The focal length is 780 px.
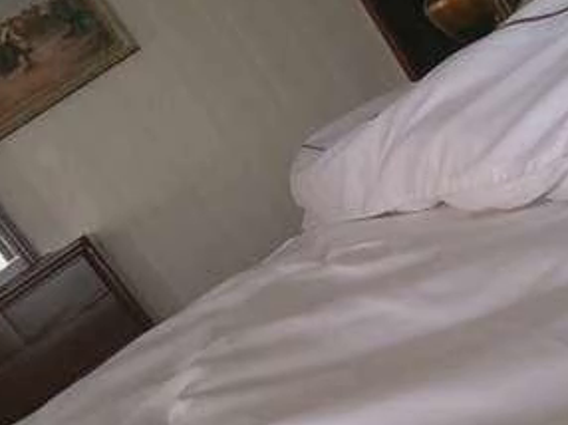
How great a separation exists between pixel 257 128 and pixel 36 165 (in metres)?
0.923

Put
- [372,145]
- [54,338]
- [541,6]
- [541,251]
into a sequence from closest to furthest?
[541,251] < [541,6] < [372,145] < [54,338]

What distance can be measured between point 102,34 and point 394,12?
123.7cm

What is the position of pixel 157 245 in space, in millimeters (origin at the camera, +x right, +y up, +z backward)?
(-531, -150, -3465)

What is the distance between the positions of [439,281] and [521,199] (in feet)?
0.467

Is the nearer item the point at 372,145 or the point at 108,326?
the point at 372,145

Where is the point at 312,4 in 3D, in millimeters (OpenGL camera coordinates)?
(141, 907, -3585)

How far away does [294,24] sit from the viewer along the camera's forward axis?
11.725ft

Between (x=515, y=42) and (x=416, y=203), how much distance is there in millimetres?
258

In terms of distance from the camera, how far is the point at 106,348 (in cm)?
298.4

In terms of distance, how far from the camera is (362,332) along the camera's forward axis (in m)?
0.639

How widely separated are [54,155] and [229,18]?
0.937 m

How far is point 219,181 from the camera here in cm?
351.1

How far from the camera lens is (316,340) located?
0.691 meters

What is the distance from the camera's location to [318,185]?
4.342 feet

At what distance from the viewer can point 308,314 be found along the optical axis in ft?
2.408

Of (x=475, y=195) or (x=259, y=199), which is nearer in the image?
(x=475, y=195)

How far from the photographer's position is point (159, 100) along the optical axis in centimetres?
348.1

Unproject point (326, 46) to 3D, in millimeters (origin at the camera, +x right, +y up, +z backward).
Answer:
(203, 731, -3592)

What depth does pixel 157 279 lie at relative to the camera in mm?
3460

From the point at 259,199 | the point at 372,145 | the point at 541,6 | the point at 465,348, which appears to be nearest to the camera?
the point at 465,348

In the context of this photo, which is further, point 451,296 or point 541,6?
point 541,6

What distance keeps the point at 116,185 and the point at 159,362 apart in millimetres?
2412
